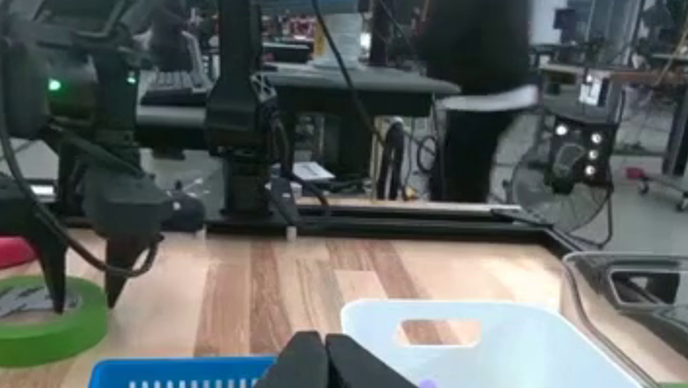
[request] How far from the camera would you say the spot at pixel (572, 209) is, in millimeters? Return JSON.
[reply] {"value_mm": 3530}
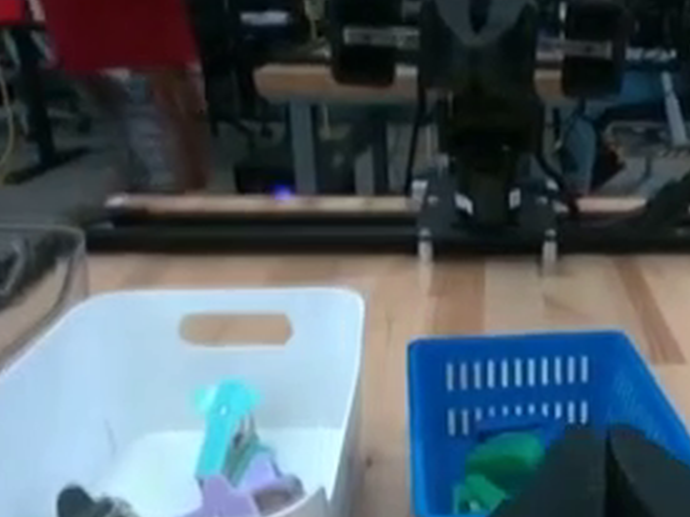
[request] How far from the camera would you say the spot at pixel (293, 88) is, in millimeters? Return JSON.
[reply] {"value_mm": 1974}
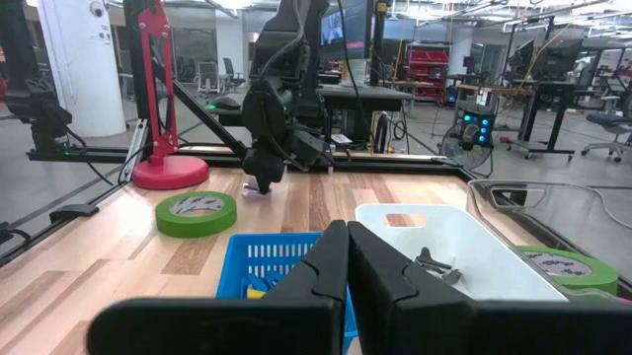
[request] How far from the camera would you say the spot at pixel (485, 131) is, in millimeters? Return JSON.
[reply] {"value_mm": 3353}
